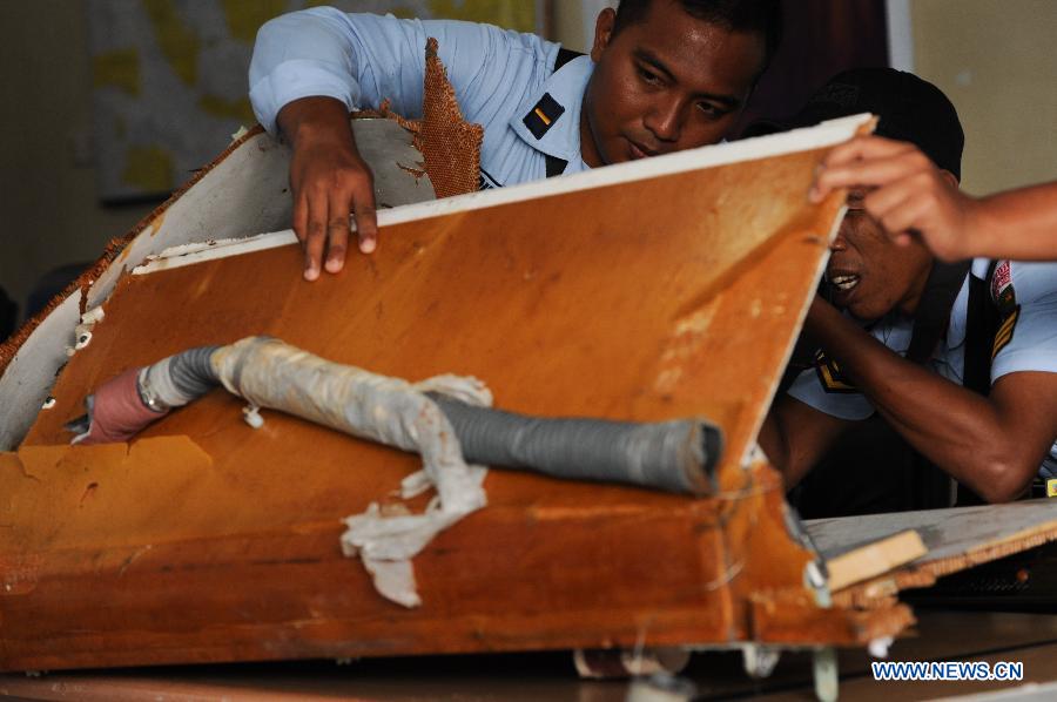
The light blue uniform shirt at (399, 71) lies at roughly 2.46 metres from the camera.
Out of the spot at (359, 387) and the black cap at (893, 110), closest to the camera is the spot at (359, 387).
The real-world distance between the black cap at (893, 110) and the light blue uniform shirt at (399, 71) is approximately 0.64 metres.
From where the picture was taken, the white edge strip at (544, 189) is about 1.82 metres away.
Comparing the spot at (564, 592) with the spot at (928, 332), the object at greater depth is the spot at (928, 332).
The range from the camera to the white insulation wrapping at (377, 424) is 1.65 metres.
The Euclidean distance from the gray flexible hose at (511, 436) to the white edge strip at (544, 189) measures 0.34 metres.
